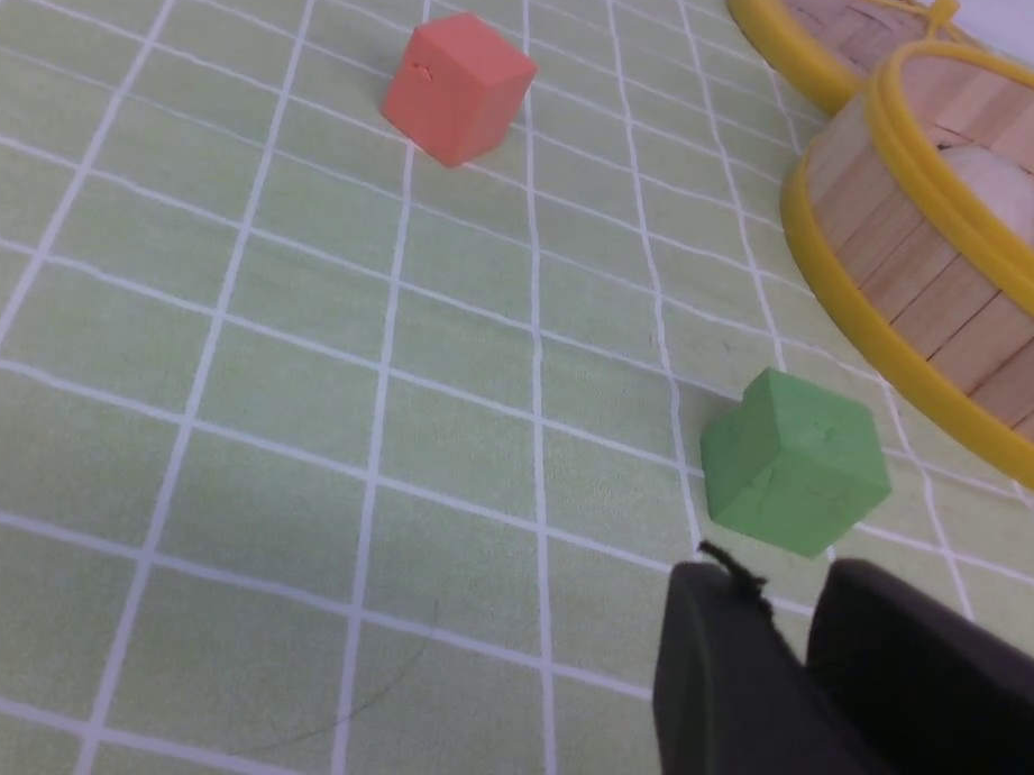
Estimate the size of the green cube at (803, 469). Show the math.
Actual size ≈ 5.3 cm
Opposite edges: (705, 430), (881, 500)
Size in pixels = √((881 − 705)² + (500 − 430)²) = 189 px
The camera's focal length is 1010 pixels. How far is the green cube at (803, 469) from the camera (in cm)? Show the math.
Distance from the camera = focal length × actual size ÷ size in pixels = 1010 × 5.3 ÷ 189 = 28.3 cm
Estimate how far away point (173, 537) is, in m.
0.22
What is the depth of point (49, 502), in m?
0.22
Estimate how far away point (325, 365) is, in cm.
27.7
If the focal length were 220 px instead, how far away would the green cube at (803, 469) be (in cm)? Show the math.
Distance from the camera = focal length × actual size ÷ size in pixels = 220 × 5.3 ÷ 189 = 6.2 cm
